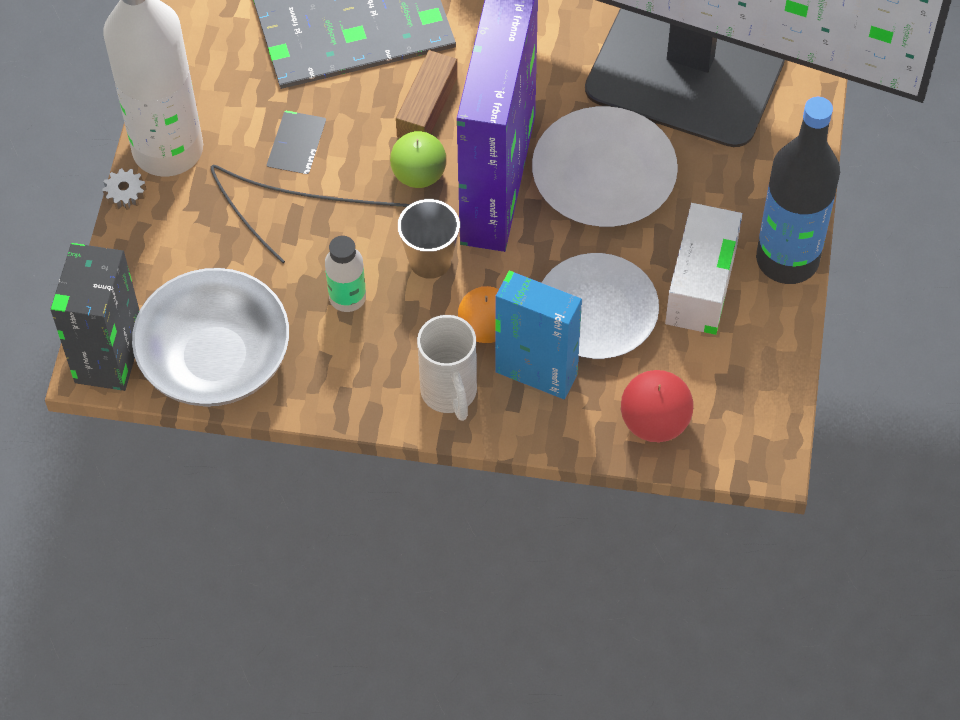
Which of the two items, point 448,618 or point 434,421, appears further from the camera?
point 448,618

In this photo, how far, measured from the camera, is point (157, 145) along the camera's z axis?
2.732 m

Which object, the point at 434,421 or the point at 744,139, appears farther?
the point at 744,139

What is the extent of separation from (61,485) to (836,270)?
129.3cm

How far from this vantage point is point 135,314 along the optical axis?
2.634 m

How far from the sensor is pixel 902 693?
11.071 feet

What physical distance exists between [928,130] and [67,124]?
1463mm

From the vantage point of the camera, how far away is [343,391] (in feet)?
8.657

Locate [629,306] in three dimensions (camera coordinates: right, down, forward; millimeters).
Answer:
(176, -63, 2688)

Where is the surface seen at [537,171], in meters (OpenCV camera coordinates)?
(0.070, -0.228, 2.764)

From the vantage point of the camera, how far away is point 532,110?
278.2 cm

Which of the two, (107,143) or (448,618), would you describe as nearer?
(448,618)

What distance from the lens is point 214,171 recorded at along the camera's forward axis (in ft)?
9.147

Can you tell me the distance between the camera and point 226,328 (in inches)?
105.39

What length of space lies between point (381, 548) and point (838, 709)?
2.386 ft

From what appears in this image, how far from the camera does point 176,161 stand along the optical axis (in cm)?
276.7

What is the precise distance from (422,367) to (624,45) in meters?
0.564
